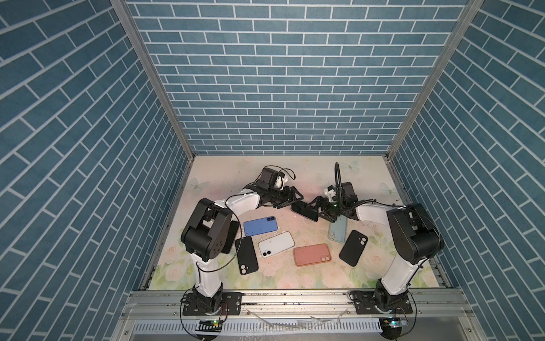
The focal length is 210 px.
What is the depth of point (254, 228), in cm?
94.1
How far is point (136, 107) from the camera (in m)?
0.810
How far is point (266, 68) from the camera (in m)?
0.879
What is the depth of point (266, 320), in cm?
72.4
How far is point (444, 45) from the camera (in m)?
0.823
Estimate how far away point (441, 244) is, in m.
0.503
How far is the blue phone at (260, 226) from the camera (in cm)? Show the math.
True size ≈ 15.4 cm
Opposite edges: (244, 229), (277, 222)
Size in pixels = √((277 − 244)² + (229 − 222)²) = 34 px
Depth = focal length × true size ÷ size in pixels = 210 × 15.4 ÷ 34 = 95.1 cm
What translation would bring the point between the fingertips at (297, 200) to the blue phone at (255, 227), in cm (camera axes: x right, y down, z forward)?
-19.0, 12.6, 3.4
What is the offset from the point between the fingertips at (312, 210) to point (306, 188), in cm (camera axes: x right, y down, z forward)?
-1.3, -9.3, 12.7
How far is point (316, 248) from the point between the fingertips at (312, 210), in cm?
16.6
